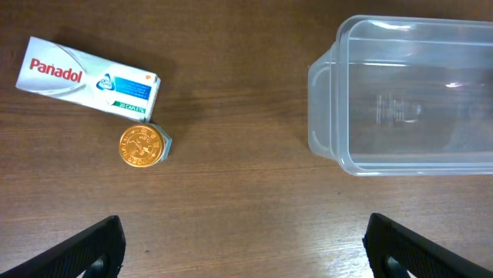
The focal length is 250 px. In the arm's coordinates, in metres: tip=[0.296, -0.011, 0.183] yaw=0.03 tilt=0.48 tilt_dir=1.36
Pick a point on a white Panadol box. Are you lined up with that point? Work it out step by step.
White Panadol box: at (65, 74)
Spot straight below the gripper: (225, 170)
Offset right in the picture ~ -0.156 m
Offset up in the picture ~ 0.095 m
Picture right, in the arm's axes = (cos(yaw), sin(yaw)) = (cos(0.03), sin(0.03)) = (1.000, 0.030)
Picture up, in the arm's axes = (-sin(yaw), cos(yaw)) = (-0.030, 1.000)
Move = offset right * picture right + offset up * picture up = -0.156 * (1.000, 0.030) + 0.095 * (-0.030, 1.000) = (-0.159, 0.090) m
Goal = tip + move = (0.296, -0.011) + (-0.159, 0.090) = (0.137, 0.079) m
Length of the move = sqrt((-0.159)**2 + 0.090**2) = 0.183 m
Lined up (within 0.02 m)? 0.183 >= 0.02, so no
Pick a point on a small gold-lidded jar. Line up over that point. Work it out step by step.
Small gold-lidded jar: at (144, 145)
Spot straight below the gripper: (225, 170)
Offset right in the picture ~ -0.075 m
Offset up in the picture ~ 0.028 m
Picture right, in the arm's axes = (cos(yaw), sin(yaw)) = (cos(0.03), sin(0.03)) = (1.000, 0.030)
Picture up, in the arm's axes = (-sin(yaw), cos(yaw)) = (-0.030, 1.000)
Move = offset right * picture right + offset up * picture up = -0.075 * (1.000, 0.030) + 0.028 * (-0.030, 1.000) = (-0.076, 0.026) m
Goal = tip + move = (0.296, -0.011) + (-0.076, 0.026) = (0.220, 0.015) m
Length of the move = sqrt((-0.076)**2 + 0.026**2) = 0.080 m
Lined up before the move (within 0.02 m)? 0.080 >= 0.02, so no
